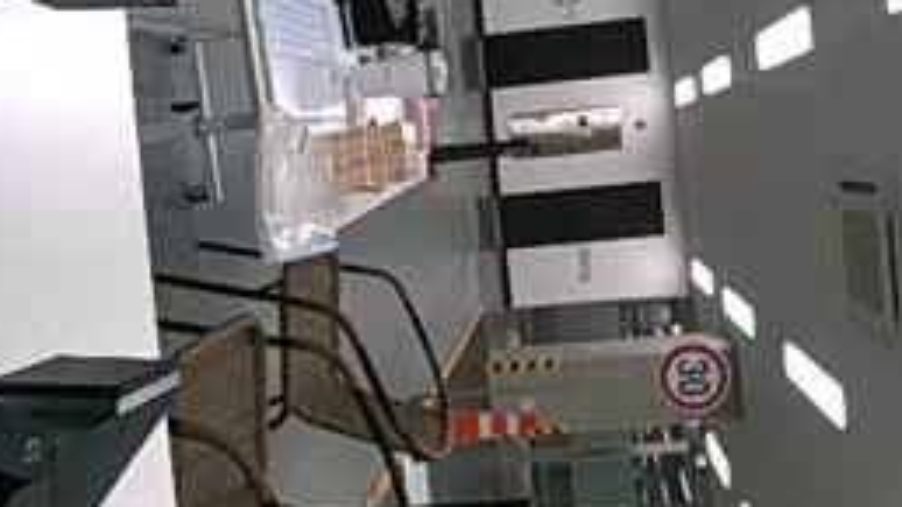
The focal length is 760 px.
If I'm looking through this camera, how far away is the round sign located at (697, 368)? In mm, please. 4771 millimeters
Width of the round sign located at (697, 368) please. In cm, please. 41.4 centimeters
